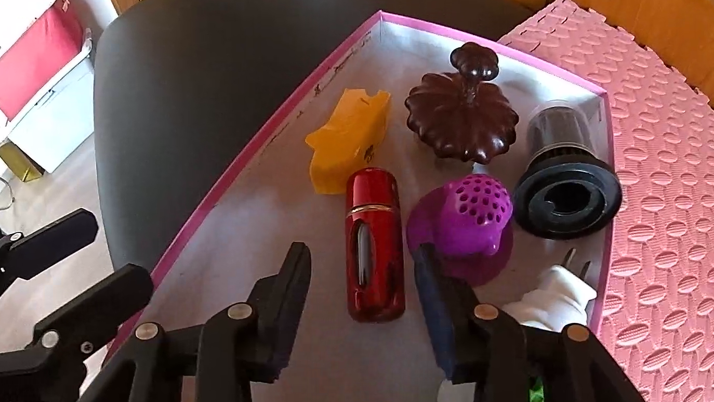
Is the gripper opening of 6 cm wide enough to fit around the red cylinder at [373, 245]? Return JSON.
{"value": true}
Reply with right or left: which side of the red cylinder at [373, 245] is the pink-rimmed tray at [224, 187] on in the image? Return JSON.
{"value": "left"}
